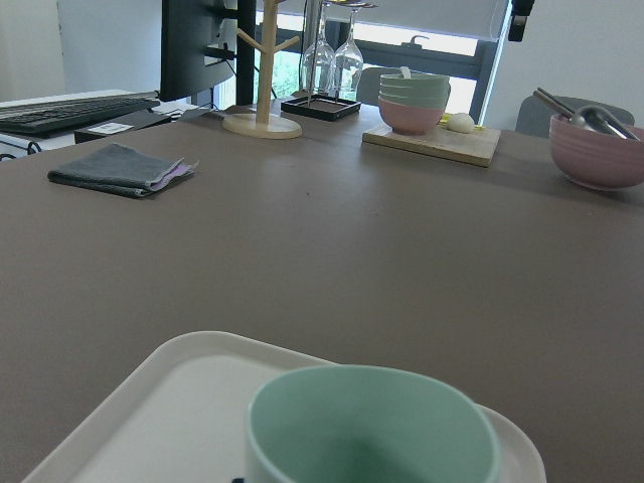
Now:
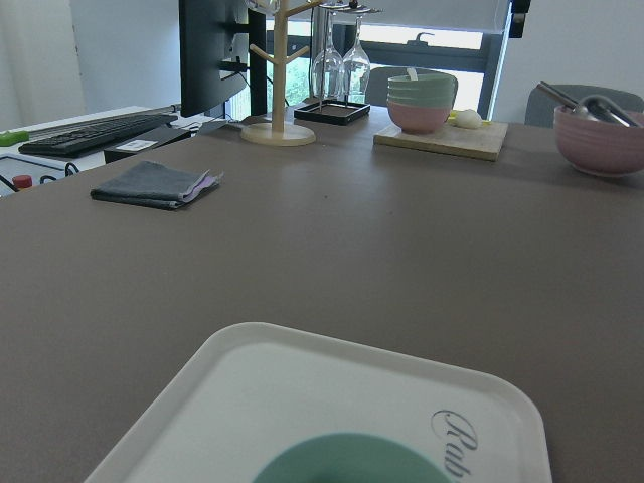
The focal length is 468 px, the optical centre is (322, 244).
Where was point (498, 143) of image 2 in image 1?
[491, 149]
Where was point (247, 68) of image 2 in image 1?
[234, 56]
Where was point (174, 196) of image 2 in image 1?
[141, 183]
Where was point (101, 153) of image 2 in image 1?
[72, 134]
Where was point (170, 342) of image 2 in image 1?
[113, 350]
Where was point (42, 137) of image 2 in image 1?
[13, 114]
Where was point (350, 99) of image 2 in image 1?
[341, 95]
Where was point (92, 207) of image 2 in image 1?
[48, 190]
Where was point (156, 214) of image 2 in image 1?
[119, 202]
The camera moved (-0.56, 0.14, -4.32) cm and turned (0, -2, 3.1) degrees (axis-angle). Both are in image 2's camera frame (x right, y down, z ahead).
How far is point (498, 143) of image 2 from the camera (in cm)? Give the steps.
Match in image 1: (491, 149)
Lens distortion: small
With the camera's turn undone = (491, 149) rotated by (0, 2, -3.1) degrees = (504, 138)
Parallax in x = 504 - 498 = 6 px, too small to triangulate
Depth: about 90.9 cm
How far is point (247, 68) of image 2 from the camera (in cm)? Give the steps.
Match in image 1: (234, 56)
Lens distortion: small
With the camera's turn undone = (234, 56) rotated by (0, 2, -3.1) degrees = (241, 62)
Parallax in x = 241 - 247 = -6 px, too small to triangulate
Depth: about 114.6 cm
